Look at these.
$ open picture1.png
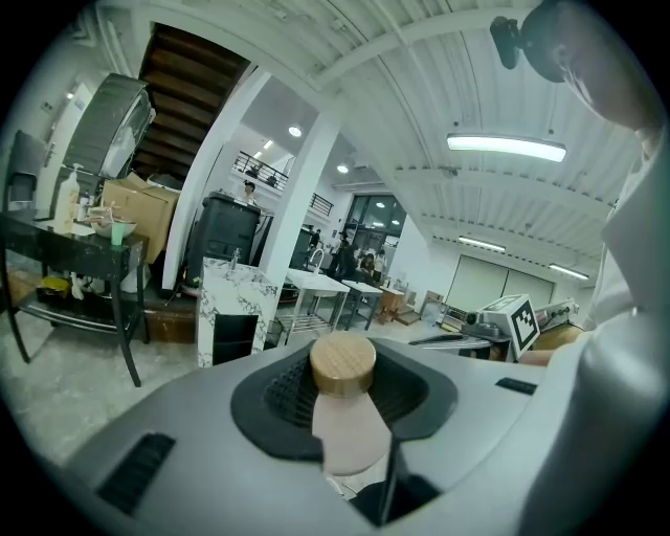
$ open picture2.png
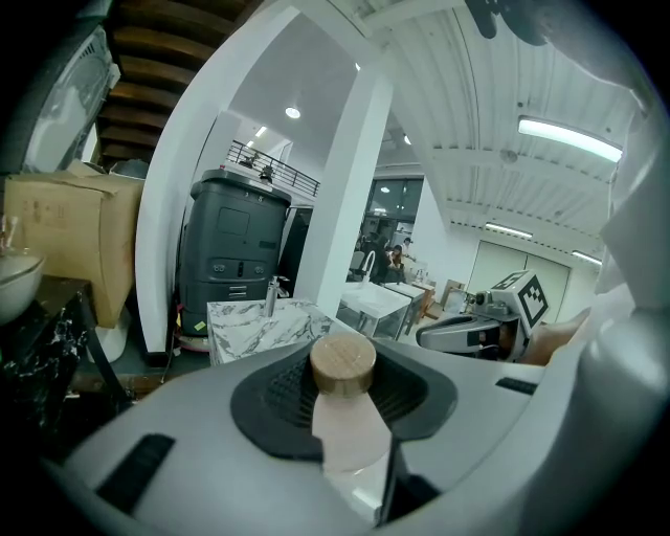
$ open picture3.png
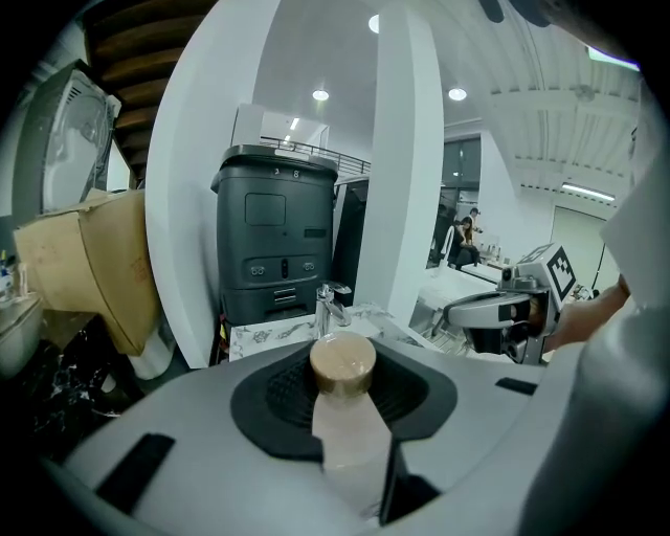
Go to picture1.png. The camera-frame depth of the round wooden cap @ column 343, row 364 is eight centimetres.
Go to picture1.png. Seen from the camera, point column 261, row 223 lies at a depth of one hundred ninety-two centimetres.
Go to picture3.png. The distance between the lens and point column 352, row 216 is ninety-eight centimetres.
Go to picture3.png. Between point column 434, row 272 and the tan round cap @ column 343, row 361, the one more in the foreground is the tan round cap @ column 343, row 361.
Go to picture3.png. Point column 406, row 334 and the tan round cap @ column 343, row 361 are forty centimetres apart.
